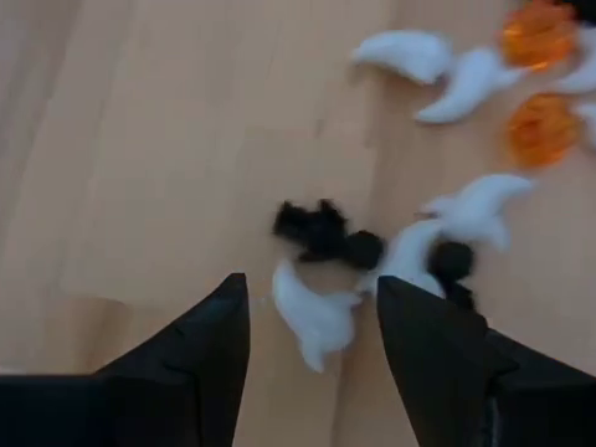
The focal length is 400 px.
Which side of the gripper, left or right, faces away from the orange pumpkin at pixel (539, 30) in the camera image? Left
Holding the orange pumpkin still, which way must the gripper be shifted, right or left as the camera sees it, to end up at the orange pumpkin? Right
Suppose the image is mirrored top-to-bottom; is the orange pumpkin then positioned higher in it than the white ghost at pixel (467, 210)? No
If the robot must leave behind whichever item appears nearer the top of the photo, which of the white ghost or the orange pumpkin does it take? The white ghost
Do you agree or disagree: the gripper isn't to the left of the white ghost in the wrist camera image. Disagree
